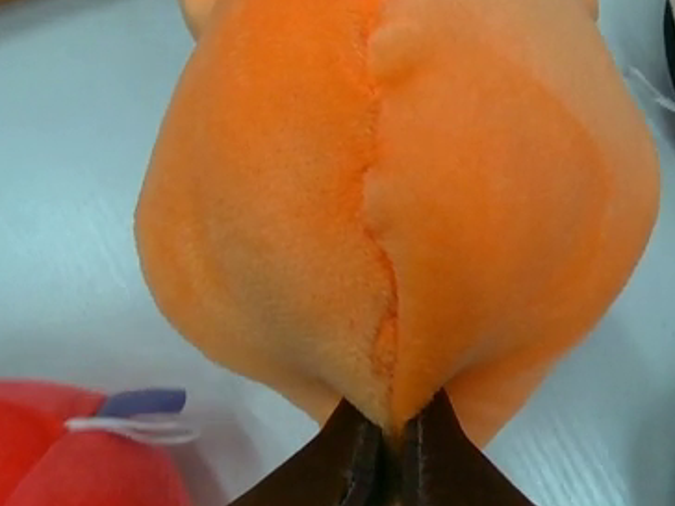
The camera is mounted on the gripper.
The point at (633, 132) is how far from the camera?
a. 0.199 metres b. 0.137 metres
b
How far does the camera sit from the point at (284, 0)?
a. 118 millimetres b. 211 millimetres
a
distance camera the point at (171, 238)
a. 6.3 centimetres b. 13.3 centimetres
b
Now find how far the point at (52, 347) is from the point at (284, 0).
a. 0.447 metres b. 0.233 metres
b
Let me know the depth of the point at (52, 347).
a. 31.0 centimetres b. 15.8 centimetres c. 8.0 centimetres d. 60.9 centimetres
a
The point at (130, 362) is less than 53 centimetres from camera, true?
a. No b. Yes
b
